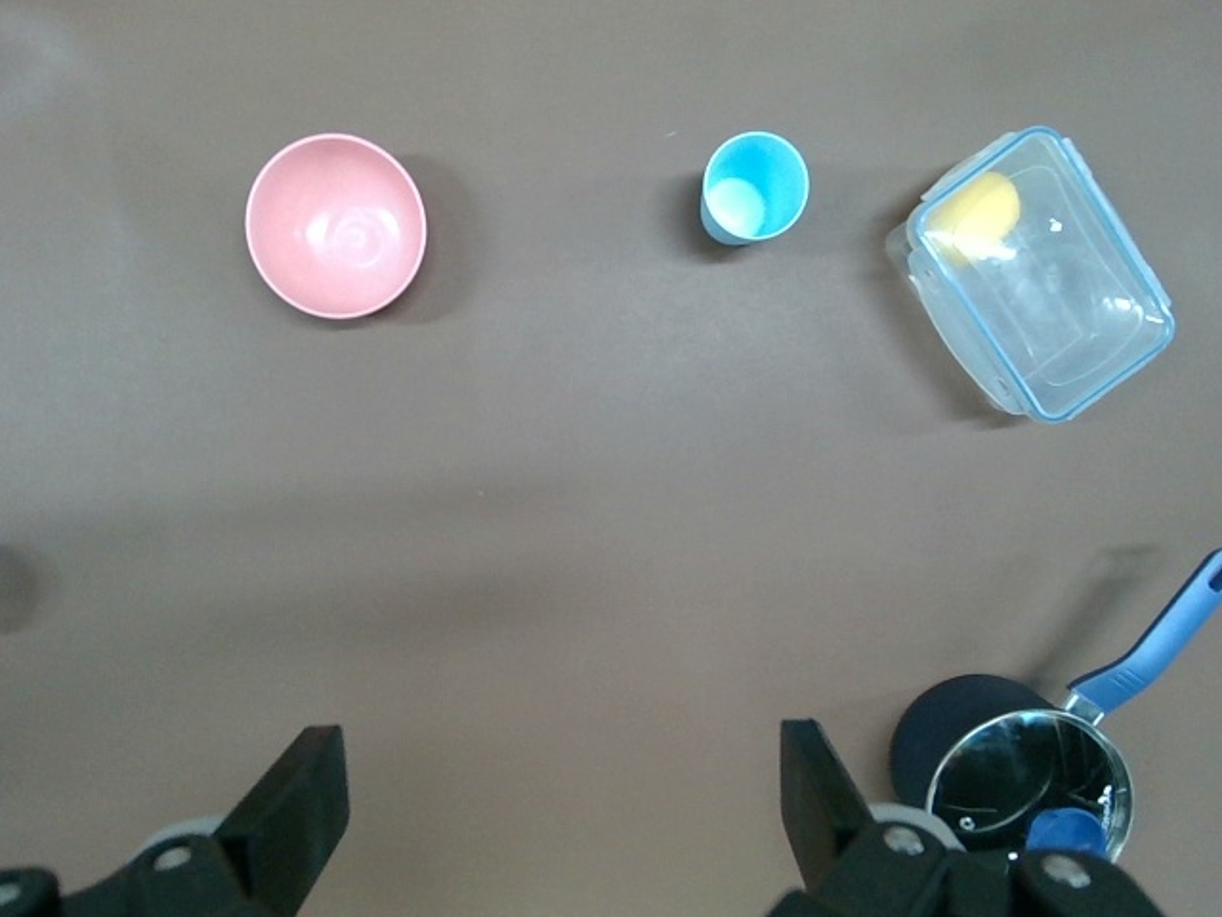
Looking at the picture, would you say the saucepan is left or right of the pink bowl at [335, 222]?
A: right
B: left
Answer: A
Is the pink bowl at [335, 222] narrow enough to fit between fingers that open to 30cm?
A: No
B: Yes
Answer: B
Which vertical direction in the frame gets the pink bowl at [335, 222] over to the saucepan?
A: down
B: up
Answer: A
